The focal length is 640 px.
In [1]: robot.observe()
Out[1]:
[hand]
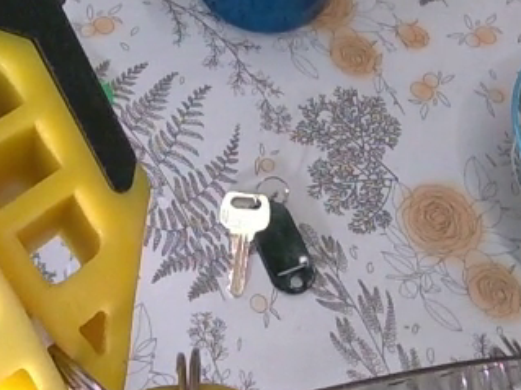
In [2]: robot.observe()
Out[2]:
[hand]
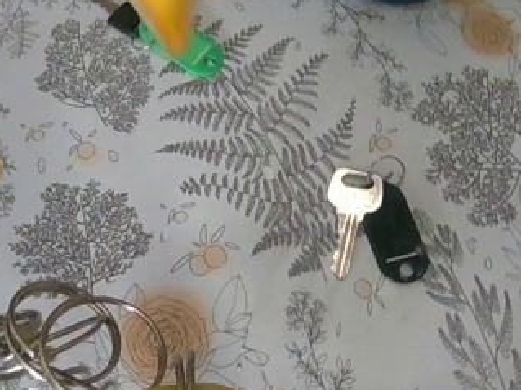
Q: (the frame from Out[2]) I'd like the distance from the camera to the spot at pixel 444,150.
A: around 32 centimetres
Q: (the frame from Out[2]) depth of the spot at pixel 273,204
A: around 30 centimetres
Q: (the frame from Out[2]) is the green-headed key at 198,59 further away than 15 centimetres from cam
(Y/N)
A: Y
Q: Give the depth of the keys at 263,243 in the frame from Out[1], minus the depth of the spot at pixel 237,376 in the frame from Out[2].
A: 4 centimetres
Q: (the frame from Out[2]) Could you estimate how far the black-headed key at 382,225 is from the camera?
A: around 30 centimetres
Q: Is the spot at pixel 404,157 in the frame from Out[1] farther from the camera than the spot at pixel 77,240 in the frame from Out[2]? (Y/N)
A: Y
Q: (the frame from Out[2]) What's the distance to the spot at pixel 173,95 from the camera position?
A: around 32 centimetres
